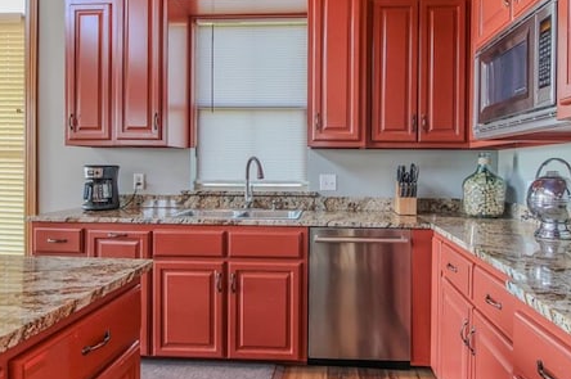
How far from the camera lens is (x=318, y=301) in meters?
2.33

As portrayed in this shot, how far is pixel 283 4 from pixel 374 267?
1.88 meters

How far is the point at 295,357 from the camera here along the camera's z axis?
7.76 feet

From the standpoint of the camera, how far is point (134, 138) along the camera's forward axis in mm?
2693

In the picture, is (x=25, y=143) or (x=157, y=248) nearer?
(x=157, y=248)

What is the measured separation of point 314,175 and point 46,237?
1757 mm

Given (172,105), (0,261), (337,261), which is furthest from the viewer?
(172,105)

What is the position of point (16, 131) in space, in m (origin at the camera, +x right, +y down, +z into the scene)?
(-2.09, -0.46, 3.17)

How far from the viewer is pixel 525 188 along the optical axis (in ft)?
7.52

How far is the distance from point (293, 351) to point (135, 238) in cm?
115

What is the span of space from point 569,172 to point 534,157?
43 centimetres

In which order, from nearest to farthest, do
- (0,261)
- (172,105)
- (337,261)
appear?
(0,261), (337,261), (172,105)

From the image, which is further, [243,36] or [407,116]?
[243,36]

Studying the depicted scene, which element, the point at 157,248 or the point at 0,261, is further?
the point at 157,248

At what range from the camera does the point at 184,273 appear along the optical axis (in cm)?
238

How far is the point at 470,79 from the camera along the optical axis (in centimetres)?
242

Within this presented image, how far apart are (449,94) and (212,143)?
1740 millimetres

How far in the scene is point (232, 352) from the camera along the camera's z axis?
7.86 feet

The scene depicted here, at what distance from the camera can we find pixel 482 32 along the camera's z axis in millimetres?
1969

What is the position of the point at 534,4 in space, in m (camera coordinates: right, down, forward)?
(0.93, -0.69, 1.38)

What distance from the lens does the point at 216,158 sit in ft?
10.0

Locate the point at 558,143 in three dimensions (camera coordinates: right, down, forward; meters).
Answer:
(1.41, -0.24, 1.94)

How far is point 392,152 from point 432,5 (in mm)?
1005
